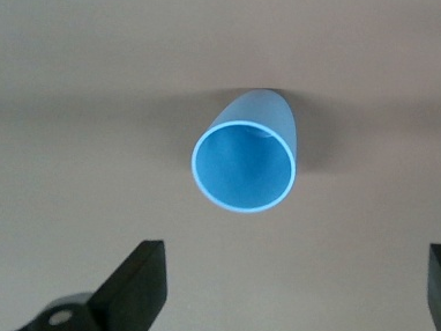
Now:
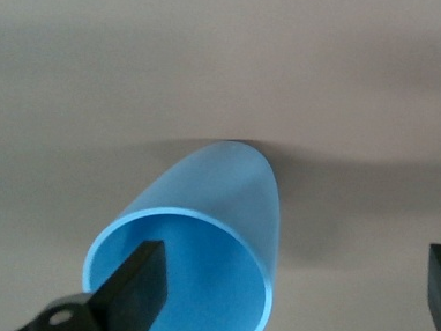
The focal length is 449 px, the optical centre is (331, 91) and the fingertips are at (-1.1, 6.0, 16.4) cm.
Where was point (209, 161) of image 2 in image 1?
[255, 98]
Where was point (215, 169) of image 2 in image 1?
[259, 105]
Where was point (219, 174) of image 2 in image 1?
[264, 104]
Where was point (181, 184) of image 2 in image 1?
[241, 112]
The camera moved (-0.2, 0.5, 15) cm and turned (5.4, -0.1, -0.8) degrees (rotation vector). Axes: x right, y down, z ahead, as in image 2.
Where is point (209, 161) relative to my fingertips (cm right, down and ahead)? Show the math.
Match in image 1: (255, 98)
Lens distortion: small
Without the rotation = (255, 98) rotated by (-5.4, 0.1, 0.8) degrees = (255, 139)
Disparity in x = 255 - 209 = 46 px
Pixels from centre = 255 - 331 = -76 px
Depth = (focal length * move right - pixels from centre * move ahead) / disparity = (449 * (-0.2) - (-76) * 15) / 46 = (-89.8 - (-1140)) / 46 = 1050.2 / 46 = 22.8 cm
Right of the camera = (x - centre x) * depth / focal length = (209 - 331) * 22.8 / 449 = -6.2 cm
Down from the camera = (y - centre y) * depth / focal length = (161 - 91) * 22.8 / 449 = 3.6 cm
Offset = (right, down, depth) - fingertips = (-6.2, 3.6, 22.8) - (-1.1, 6.0, 16.4) = (-5.1, -2.4, 6.4) cm
Is that point where the fingertips would close? no
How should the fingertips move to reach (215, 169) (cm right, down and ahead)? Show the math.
Match in image 1: (259, 105)
Lens distortion: small
Without the rotation = (259, 105) rotated by (-5.4, 0.1, 0.8) degrees = (259, 147)
Disparity in x = 259 - 215 = 44 px
Pixels from centre = 259 - 331 = -72 px
Depth = (focal length * move right - pixels from centre * move ahead) / disparity = (449 * (-0.2) - (-72) * 15) / 44 = (-89.8 - (-1080)) / 44 = 990.2 / 44 = 22.5 cm
Right of the camera = (x - centre x) * depth / focal length = (215 - 331) * 22.5 / 449 = -5.8 cm
Down from the camera = (y - centre y) * depth / focal length = (169 - 91) * 22.5 / 449 = 3.9 cm
Offset = (right, down, depth) - fingertips = (-5.8, 3.9, 22.5) - (-1.1, 6.0, 16.4) = (-4.7, -2.1, 6.1) cm
Is that point where the fingertips would close? no
